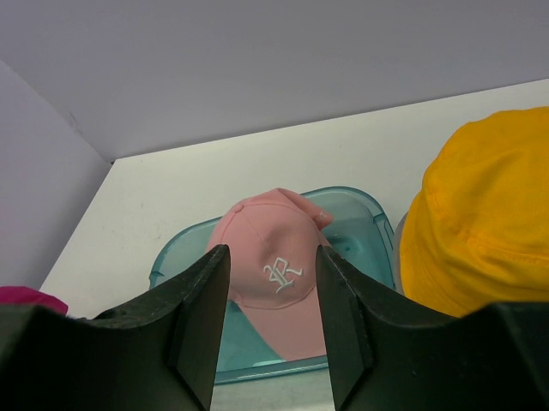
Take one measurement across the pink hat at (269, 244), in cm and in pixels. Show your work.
True size ≈ 20.7 cm
Opposite edges: (264, 340), (272, 190)
Apparent size = √((272 − 264)² + (340 − 190)²) = 150 px
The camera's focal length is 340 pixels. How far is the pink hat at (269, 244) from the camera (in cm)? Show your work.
Depth = focal length × true size ÷ apparent size = 340 × 20.7 ÷ 150 = 46.9 cm
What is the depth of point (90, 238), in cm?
78.8
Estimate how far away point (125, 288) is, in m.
0.645
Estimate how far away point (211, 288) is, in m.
0.108
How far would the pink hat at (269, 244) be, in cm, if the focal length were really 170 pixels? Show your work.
Depth = focal length × true size ÷ apparent size = 170 × 20.7 ÷ 150 = 23.5 cm
